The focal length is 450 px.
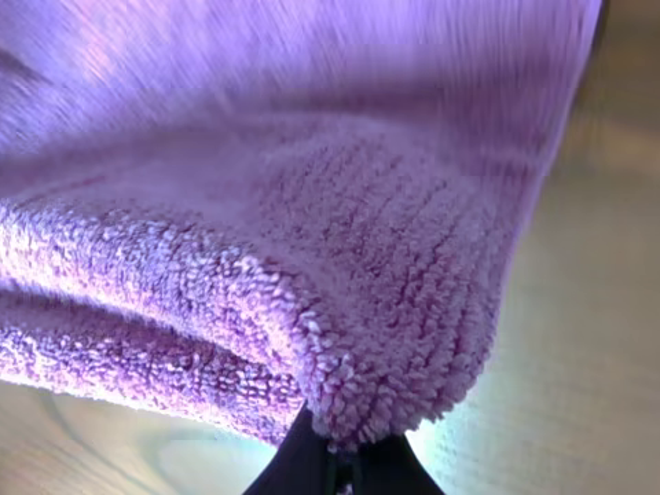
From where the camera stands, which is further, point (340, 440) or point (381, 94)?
point (381, 94)

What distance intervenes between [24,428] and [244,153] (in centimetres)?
31.6

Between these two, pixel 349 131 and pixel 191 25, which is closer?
pixel 349 131

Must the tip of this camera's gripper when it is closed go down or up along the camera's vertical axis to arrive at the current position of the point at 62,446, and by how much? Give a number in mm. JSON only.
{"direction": "down", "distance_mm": 113}

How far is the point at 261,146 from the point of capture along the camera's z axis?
17.8cm

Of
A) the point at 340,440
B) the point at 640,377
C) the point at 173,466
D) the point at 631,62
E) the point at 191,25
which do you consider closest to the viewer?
the point at 340,440

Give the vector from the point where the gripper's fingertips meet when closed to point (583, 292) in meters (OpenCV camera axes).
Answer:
(0.095, -0.017, 0.073)

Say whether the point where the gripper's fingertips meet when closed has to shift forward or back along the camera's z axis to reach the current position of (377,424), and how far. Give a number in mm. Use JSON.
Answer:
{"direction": "back", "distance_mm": 26}

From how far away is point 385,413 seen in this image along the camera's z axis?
0.235 feet

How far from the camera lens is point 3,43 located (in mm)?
231

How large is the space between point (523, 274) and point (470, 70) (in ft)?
0.264

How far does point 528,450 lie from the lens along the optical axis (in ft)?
0.633

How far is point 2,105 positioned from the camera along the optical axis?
23.9 cm

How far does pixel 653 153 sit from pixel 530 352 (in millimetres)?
88

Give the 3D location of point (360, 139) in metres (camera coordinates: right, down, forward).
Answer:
(0.012, -0.040, 0.166)

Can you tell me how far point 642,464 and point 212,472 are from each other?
9.02 inches

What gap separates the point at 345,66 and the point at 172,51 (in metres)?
0.081

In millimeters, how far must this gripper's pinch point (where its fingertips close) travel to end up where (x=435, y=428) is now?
133

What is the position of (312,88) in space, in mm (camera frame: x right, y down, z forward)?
(-7, -63, 178)

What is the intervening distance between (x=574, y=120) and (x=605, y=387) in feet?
0.345

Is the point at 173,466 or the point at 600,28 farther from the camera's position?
the point at 173,466

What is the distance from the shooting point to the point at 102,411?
30.3cm

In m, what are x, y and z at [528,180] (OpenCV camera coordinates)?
(0.072, -0.024, 0.160)

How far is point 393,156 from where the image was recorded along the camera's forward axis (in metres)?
0.158

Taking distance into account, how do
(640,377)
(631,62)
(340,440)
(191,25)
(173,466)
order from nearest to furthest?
(340,440), (631,62), (640,377), (191,25), (173,466)

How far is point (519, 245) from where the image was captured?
0.567 feet

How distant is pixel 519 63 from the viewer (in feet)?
0.499
